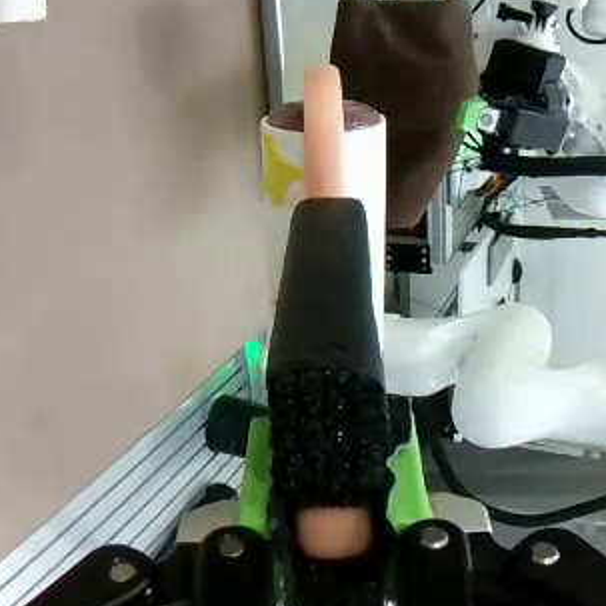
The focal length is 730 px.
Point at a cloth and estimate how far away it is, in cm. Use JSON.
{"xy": [403, 55], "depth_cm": 46.9}
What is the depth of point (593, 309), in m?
3.572
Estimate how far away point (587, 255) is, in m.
3.501
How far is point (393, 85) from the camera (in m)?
0.475
